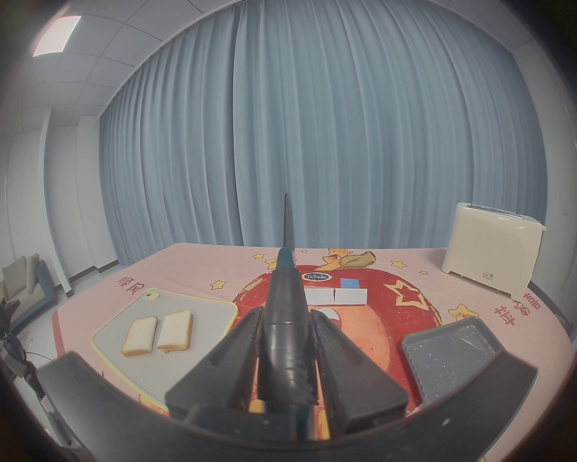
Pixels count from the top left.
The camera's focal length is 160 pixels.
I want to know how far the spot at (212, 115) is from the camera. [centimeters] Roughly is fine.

approximately 89 centimeters

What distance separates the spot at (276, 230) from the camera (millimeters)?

approximately 1018 millimeters

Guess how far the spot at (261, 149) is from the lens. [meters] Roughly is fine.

approximately 0.90 meters

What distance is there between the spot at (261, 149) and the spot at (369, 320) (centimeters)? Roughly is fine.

approximately 100 centimeters

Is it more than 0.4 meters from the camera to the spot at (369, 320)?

no

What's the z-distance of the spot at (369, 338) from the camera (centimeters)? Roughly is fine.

approximately 17 centimeters

